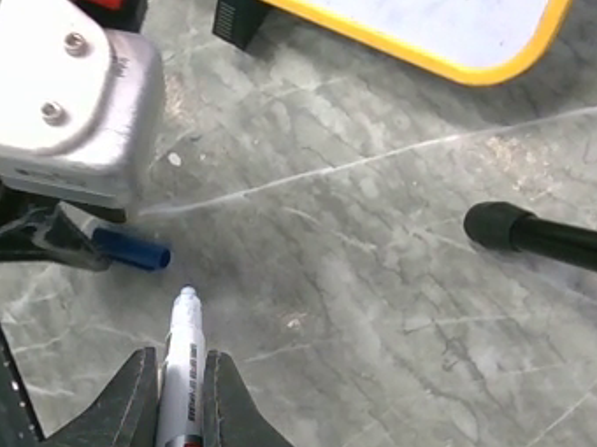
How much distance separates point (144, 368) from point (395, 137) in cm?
20.0

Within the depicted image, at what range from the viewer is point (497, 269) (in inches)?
11.20

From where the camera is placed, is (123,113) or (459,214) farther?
(459,214)

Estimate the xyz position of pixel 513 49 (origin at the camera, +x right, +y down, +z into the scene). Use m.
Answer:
(0.074, -0.060, 0.257)

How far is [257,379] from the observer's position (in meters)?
0.307

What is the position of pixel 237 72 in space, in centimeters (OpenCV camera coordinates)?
(-3.0, -7.2, 33.8)

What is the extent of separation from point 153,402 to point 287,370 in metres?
0.184

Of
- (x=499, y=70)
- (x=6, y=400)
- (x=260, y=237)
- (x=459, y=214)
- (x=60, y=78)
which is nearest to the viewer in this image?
(x=60, y=78)

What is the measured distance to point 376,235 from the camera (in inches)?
11.90

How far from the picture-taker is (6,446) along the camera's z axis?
341 millimetres

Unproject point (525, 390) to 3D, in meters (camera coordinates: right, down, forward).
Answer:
(0.086, 0.064, 0.273)

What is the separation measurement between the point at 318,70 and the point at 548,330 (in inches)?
5.86

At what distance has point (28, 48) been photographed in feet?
0.555

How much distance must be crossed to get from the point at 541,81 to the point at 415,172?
59mm

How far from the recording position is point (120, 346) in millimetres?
332

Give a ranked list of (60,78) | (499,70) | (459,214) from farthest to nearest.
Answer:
(459,214)
(499,70)
(60,78)

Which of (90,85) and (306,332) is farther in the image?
(306,332)

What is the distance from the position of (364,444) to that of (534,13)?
0.174 m

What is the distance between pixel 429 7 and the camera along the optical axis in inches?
10.62

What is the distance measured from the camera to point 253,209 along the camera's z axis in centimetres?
32.2

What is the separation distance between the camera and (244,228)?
322 mm

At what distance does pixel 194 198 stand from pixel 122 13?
0.518 ft
